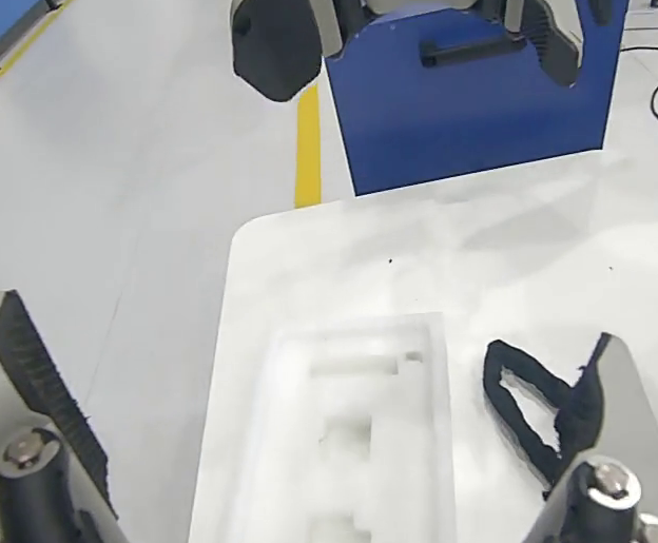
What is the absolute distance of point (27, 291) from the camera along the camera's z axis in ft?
5.988

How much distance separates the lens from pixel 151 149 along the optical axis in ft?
7.730

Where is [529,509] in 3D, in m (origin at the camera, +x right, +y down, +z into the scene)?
(0.175, 0.207, 0.424)

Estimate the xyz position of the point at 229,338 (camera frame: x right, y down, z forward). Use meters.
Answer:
(-0.127, 0.086, 0.638)

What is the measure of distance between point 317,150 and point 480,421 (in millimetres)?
1682

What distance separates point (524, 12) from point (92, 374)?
5.059ft

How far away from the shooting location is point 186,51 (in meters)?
3.104

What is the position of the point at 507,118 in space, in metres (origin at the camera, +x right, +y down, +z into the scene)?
(0.269, -0.230, 0.774)

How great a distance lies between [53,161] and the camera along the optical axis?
251.3cm

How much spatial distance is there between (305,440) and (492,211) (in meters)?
0.415

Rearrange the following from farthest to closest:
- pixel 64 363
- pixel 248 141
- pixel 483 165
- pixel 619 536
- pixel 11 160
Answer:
1. pixel 11 160
2. pixel 248 141
3. pixel 64 363
4. pixel 483 165
5. pixel 619 536

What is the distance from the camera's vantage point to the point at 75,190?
2258 millimetres

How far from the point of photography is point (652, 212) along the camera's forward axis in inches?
25.20

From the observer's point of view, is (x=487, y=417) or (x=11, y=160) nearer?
(x=487, y=417)

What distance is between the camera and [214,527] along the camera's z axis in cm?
44.5

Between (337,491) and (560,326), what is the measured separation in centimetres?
30.2

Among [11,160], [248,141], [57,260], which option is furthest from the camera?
[11,160]

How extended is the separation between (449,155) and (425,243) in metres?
0.208

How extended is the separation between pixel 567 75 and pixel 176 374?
1364mm

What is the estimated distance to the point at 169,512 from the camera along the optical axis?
112.0 cm

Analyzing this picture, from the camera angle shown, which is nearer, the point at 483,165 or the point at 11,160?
the point at 483,165

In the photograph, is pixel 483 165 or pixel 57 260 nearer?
pixel 483 165

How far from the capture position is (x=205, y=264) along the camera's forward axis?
1707 mm
